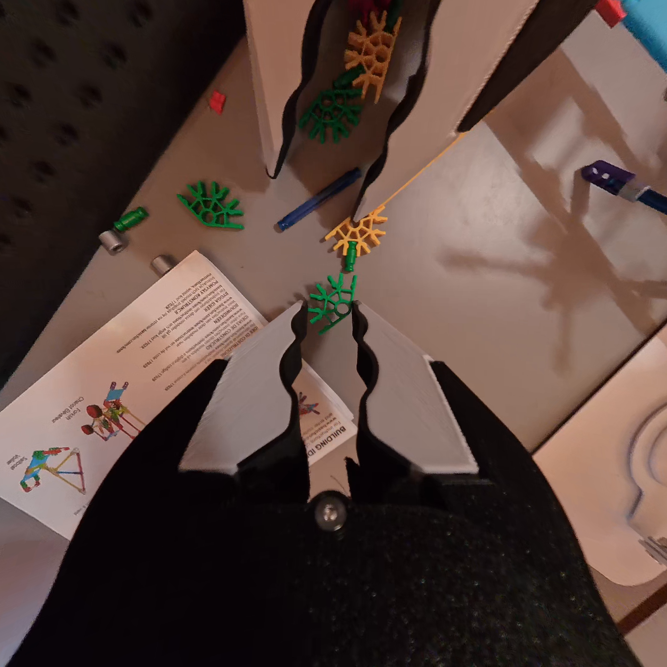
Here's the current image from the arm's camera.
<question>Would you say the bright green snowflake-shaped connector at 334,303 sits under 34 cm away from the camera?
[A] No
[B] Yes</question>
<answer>B</answer>
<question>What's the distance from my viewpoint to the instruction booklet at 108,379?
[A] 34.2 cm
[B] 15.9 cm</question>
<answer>B</answer>
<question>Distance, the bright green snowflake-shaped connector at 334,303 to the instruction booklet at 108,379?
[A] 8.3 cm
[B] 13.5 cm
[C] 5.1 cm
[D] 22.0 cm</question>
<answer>B</answer>
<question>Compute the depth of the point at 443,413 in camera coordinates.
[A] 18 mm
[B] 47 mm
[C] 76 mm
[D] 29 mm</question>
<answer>C</answer>
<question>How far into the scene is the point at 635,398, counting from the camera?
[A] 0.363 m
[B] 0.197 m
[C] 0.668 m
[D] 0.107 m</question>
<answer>B</answer>
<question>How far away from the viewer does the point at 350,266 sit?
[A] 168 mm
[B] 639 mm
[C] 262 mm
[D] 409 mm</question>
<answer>A</answer>
